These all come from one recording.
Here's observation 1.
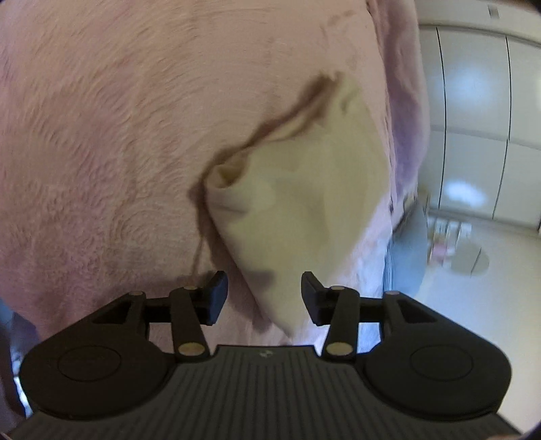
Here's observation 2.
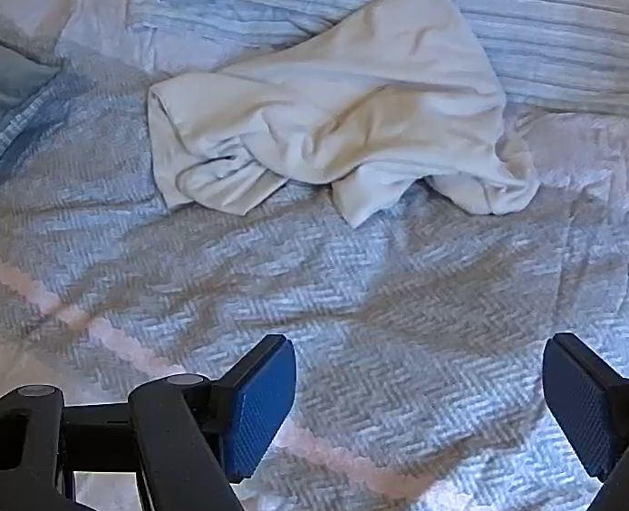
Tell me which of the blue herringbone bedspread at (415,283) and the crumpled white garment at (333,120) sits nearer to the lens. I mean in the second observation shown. Closer: the blue herringbone bedspread
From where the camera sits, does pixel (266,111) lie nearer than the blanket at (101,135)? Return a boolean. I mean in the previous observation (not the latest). False
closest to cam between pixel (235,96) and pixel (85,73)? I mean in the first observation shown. Pixel (85,73), it seems.
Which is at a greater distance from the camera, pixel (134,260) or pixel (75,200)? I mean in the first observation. Pixel (134,260) is the farther one.
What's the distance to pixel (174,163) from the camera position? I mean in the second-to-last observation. 14.1 centimeters from the camera.
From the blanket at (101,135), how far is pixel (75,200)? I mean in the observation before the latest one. About 3.4 centimeters.
